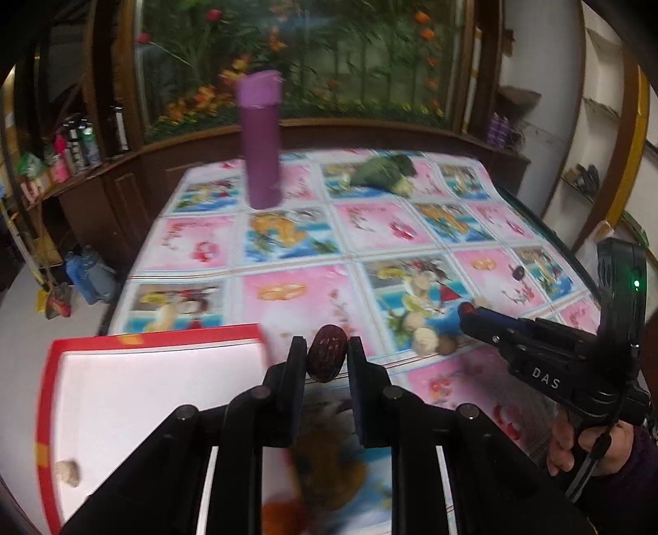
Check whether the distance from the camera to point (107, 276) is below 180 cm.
Yes
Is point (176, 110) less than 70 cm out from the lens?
No
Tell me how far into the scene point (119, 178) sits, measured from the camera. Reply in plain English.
The camera is separated from point (119, 178) by 90.9 cm.
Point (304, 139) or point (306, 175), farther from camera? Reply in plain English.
Measured from the camera, the farther of point (304, 139) and point (306, 175) is point (304, 139).
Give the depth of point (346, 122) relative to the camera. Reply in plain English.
From where the picture was taken, point (346, 122) is about 108.4 cm away.
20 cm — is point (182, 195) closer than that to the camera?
No
